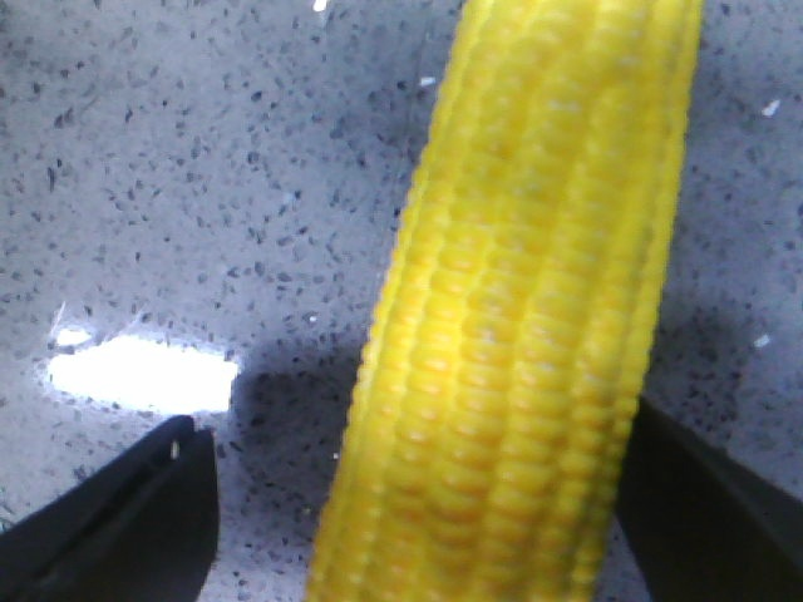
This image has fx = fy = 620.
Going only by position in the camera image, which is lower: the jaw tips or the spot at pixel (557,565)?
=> The spot at pixel (557,565)
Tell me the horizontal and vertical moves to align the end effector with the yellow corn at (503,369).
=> Right 1.3 cm / up 2.6 cm
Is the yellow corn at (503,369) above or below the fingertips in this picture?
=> Above
